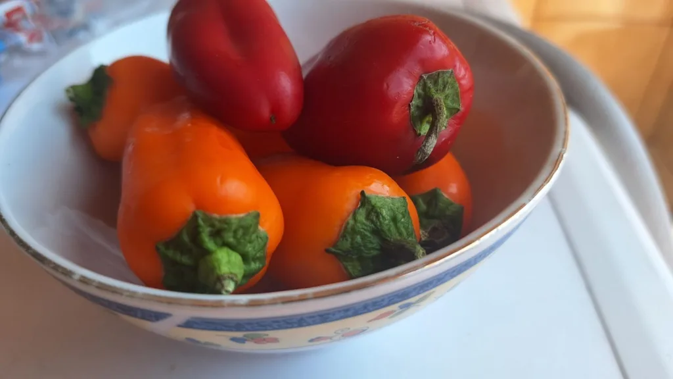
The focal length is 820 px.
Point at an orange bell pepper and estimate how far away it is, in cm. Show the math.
Pixel: (194, 205)
Opposite edges: (152, 108), (230, 291)
Apparent size = √((230 - 152)² + (291 - 108)²) = 199 px
True size ≈ 5.2 cm
Distance = focal length × true size / apparent size = 820 × 5.2 / 199 = 21.4 cm
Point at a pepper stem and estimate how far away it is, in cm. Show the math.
Pixel: (432, 131)
Opposite edges: (419, 164), (443, 99)
Apparent size = √((443 - 419)² + (164 - 99)²) = 69 px
True size ≈ 2.0 cm
Distance = focal length × true size / apparent size = 820 × 2.0 / 69 = 23.8 cm
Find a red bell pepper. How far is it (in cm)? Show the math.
Pixel: (384, 97)
Opposite edges: (287, 141), (465, 60)
Apparent size = √((465 - 287)² + (141 - 60)²) = 196 px
True size ≈ 5.8 cm
Distance = focal length × true size / apparent size = 820 × 5.8 / 196 = 24.3 cm
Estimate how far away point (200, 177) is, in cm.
21.5
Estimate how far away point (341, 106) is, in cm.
24.4
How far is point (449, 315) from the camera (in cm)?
25.9
